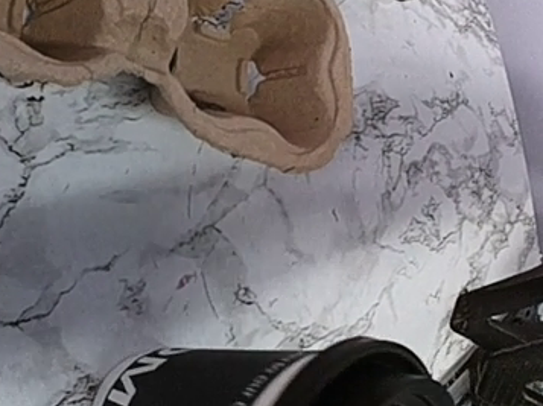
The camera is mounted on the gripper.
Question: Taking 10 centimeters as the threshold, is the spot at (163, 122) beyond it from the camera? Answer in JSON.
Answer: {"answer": true}

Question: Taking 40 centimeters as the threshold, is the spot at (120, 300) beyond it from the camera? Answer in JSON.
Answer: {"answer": false}

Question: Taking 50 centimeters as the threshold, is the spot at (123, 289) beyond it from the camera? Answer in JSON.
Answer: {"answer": false}

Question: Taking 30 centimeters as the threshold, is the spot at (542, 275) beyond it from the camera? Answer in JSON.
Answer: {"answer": false}

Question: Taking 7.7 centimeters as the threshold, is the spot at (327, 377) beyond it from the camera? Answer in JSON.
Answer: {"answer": true}

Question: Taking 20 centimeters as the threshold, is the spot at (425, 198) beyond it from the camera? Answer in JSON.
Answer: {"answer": true}

